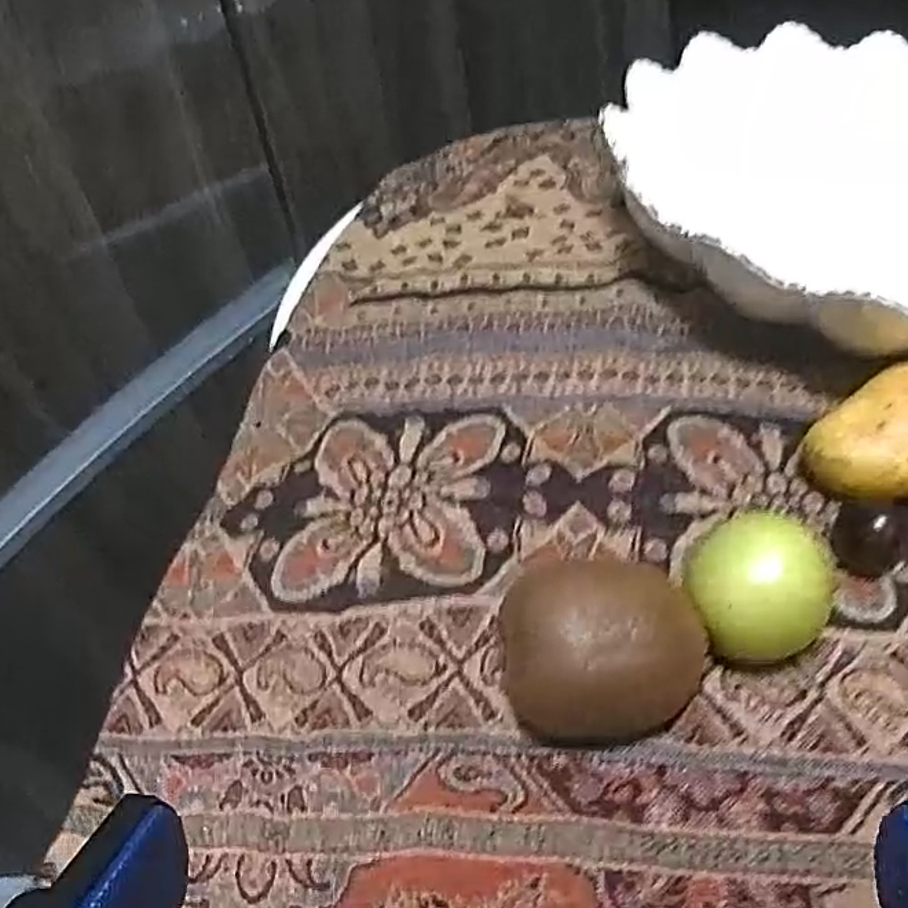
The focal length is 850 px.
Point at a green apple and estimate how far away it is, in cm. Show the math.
Location: (760, 586)
Endpoints: (729, 515), (797, 654)
Apparent size = √((797 − 729)² + (654 − 515)²) = 155 px
Actual size ≈ 4.9 cm
Distance from the camera = focal length × actual size ÷ apparent size = 850 × 4.9 ÷ 155 = 26.9 cm
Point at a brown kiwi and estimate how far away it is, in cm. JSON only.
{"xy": [604, 650], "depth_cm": 24.2}
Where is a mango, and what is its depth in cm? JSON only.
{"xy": [886, 449], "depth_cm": 29.5}
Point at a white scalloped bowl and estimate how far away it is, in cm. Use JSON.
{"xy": [871, 207], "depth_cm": 41.9}
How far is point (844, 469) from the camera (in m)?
0.301
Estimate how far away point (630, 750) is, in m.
0.265
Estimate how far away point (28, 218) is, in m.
0.358
